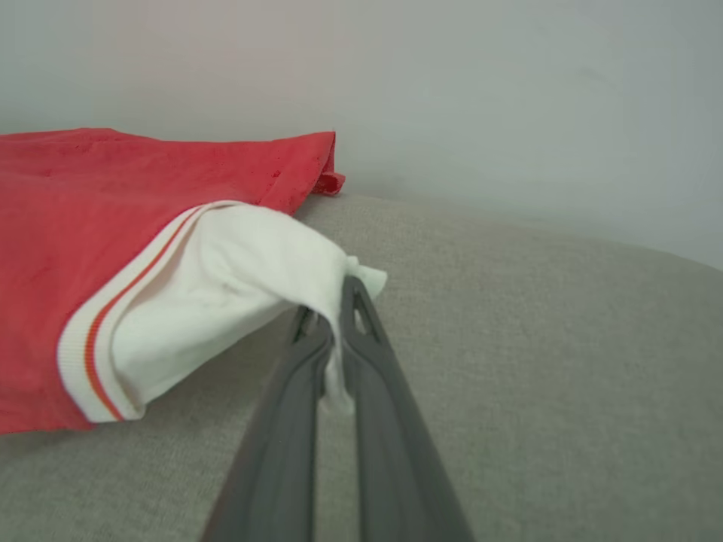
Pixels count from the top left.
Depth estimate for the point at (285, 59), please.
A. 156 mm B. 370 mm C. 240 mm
B

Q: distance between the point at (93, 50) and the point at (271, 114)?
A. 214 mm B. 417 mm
A

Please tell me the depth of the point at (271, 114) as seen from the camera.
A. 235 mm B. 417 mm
B

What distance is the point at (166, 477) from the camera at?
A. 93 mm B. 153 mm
B

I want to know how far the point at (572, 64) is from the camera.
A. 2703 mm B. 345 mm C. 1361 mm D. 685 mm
B

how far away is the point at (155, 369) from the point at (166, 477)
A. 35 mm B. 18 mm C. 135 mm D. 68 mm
D

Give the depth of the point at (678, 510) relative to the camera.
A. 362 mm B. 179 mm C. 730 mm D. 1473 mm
B

